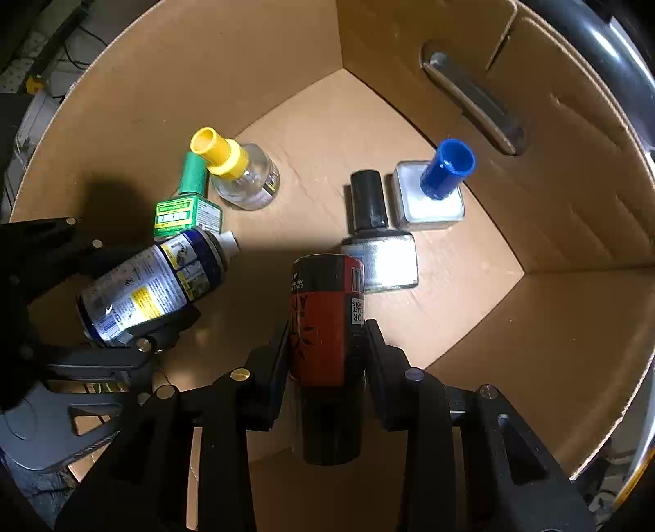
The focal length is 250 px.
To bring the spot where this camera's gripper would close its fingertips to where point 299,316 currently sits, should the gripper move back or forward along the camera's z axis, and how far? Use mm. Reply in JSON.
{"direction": "back", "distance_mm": 37}

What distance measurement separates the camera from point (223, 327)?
0.183 m

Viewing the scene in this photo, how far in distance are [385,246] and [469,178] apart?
10.5cm

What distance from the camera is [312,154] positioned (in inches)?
7.19

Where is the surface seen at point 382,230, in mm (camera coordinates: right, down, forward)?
(31, -18, 133)

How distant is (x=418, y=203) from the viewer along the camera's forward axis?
0.435 ft

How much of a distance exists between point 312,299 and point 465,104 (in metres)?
0.146

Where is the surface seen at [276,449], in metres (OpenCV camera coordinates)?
(-0.043, 0.160, 0.171)

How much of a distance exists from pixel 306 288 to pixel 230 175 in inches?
3.74

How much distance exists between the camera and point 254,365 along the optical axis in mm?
83

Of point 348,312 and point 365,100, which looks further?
point 365,100

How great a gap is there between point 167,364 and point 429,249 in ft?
0.811

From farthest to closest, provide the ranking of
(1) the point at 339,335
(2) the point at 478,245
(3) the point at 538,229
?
(2) the point at 478,245
(3) the point at 538,229
(1) the point at 339,335

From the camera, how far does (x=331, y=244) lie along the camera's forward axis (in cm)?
17.6

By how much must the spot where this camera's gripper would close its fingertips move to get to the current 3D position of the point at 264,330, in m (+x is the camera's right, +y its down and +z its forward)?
(-0.046, 0.013, 0.049)

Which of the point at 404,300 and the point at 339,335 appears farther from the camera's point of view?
the point at 404,300

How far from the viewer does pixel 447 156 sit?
3.96 inches

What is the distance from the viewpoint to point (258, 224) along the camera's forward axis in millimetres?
184

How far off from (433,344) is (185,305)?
0.531 feet

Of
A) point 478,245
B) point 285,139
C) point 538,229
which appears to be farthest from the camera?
point 285,139

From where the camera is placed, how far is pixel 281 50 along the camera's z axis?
143 millimetres

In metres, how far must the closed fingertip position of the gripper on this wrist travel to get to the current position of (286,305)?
0.056

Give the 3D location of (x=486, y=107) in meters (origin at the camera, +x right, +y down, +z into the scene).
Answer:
(0.092, -0.089, 0.102)

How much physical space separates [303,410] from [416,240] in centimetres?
13.3

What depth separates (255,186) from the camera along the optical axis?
0.162 metres

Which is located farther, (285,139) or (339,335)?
(285,139)

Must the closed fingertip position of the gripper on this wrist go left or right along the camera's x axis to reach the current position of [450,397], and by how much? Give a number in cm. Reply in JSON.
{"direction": "right", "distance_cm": 3.9}
